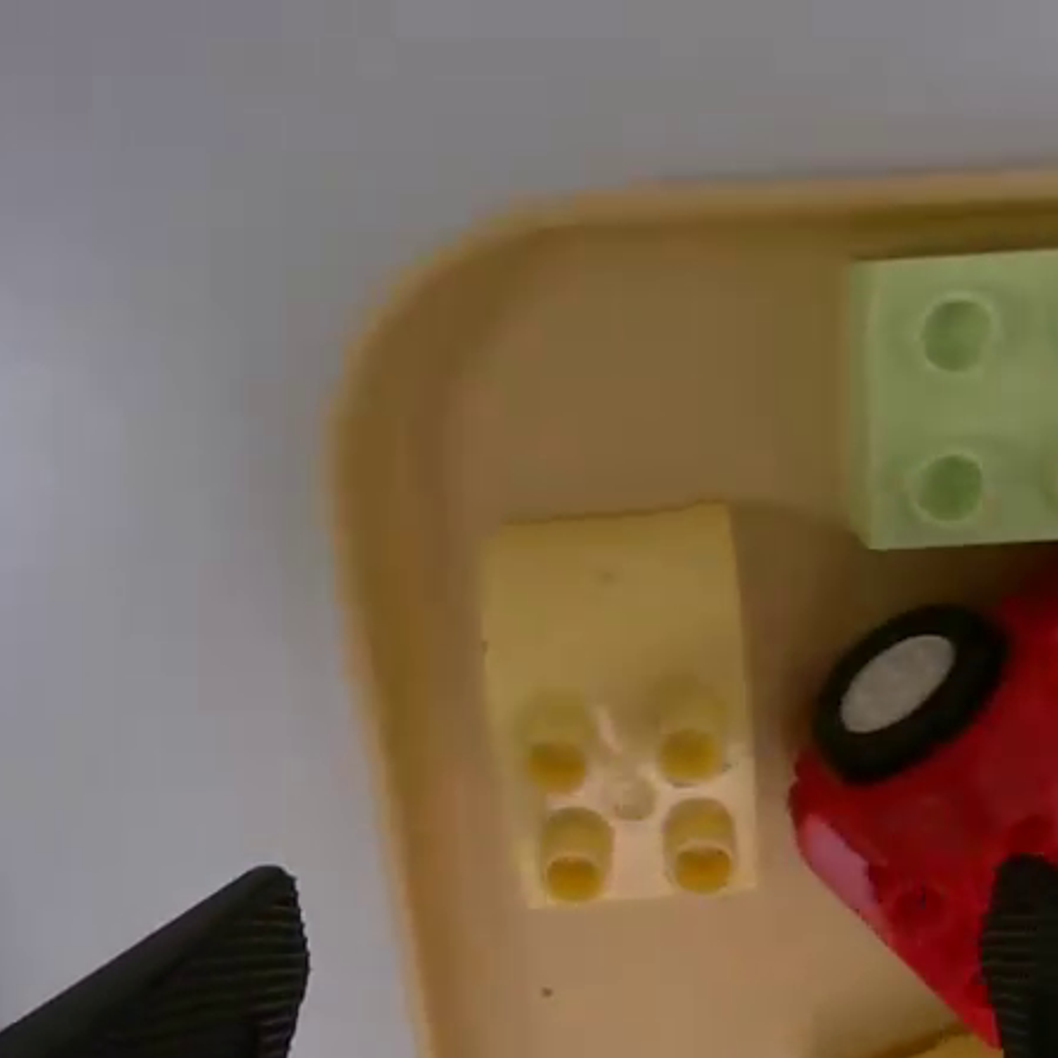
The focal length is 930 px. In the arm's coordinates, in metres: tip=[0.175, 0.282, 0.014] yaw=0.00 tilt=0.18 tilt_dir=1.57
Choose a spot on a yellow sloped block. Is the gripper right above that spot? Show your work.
Yellow sloped block: at (623, 706)
Going straight down, the gripper lands at: (647, 815)
Offset right in the image ≈ -0.003 m
Offset up in the image ≈ 0.014 m
Image right, in the arm's axes = (cos(yaw), sin(yaw)) = (cos(0.00), sin(0.00)) = (1.000, 0.000)
Image up, in the arm's axes = (-sin(yaw), cos(yaw)) = (0.000, 1.000)
Move = offset right * image right + offset up * image up = -0.003 * (1.000, 0.000) + 0.014 * (0.000, 1.000) = (-0.003, 0.014) m
New position = tip + move = (0.175, 0.282) + (-0.003, 0.014) = (0.172, 0.296) m
Length of the move = sqrt((-0.003)^2 + 0.014^2) = 0.014 m
Lined up (within 0.02 m)? 0.014 < 0.02, so yes
